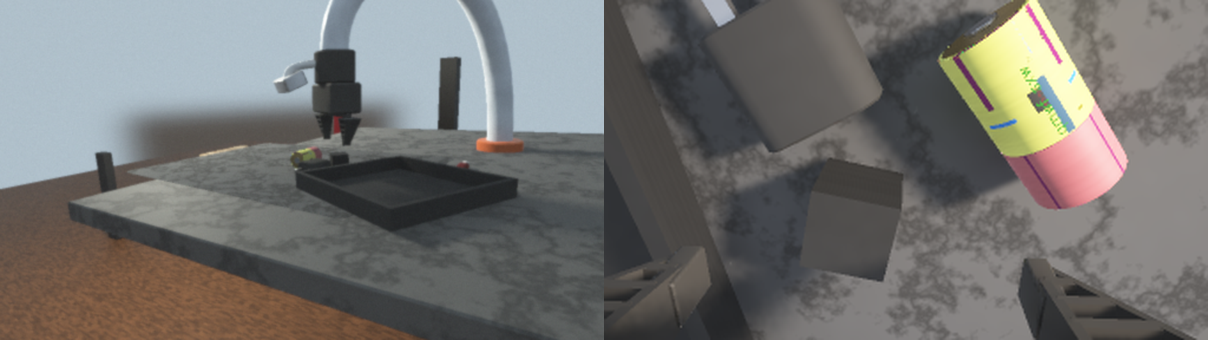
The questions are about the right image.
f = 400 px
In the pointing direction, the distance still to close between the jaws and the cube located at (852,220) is 20mm.
